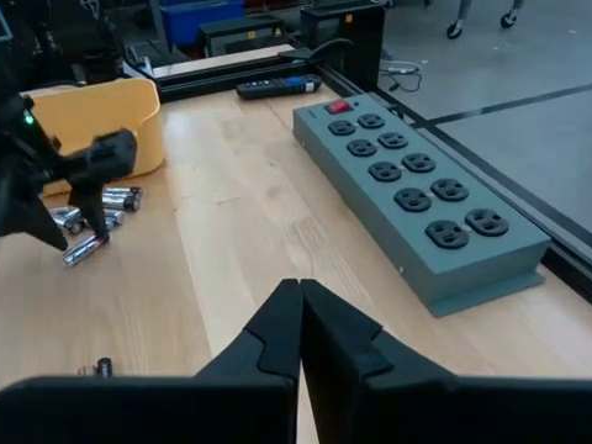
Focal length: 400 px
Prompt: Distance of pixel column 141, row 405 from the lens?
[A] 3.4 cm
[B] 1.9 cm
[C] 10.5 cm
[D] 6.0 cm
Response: A

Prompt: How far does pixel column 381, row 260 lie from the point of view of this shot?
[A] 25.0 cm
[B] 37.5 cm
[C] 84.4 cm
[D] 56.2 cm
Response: B

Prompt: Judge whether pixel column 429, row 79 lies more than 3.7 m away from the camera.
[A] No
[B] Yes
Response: A

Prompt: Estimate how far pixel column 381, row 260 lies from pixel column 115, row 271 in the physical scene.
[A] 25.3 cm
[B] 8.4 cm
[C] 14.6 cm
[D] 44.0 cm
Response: A

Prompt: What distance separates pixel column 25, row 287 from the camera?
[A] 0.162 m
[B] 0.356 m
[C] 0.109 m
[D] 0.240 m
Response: B

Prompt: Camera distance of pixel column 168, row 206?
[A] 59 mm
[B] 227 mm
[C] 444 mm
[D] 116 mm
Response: C

